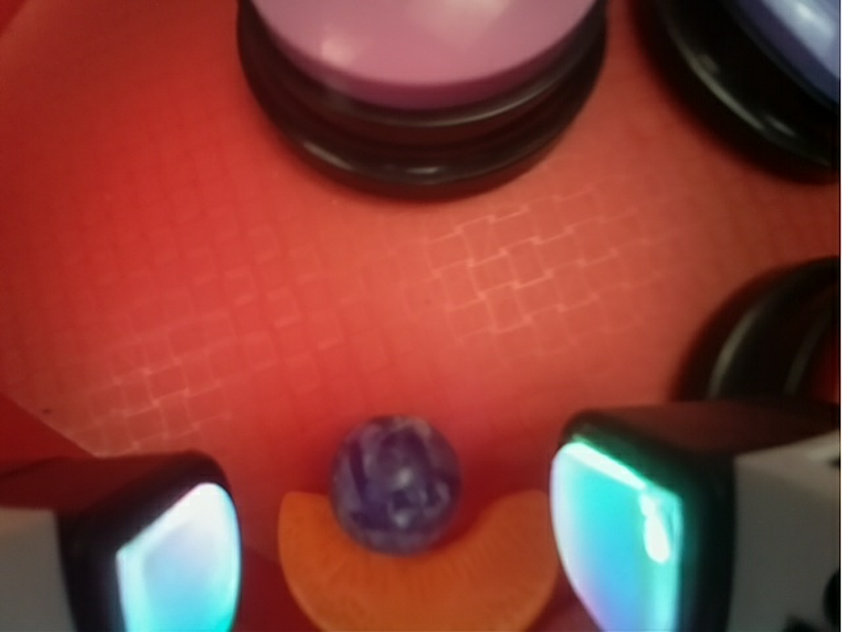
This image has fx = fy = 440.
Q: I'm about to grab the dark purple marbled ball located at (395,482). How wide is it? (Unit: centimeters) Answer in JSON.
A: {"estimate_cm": 2.4}
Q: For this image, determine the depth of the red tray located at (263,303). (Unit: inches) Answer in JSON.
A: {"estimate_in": 4.0}
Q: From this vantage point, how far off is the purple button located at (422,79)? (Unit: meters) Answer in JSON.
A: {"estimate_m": 0.073}
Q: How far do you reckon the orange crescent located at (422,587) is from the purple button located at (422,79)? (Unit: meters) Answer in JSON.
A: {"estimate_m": 0.093}
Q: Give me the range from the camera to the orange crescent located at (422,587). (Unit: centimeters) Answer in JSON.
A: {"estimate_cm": 8.2}
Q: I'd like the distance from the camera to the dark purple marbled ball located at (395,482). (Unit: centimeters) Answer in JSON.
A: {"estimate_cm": 7.6}
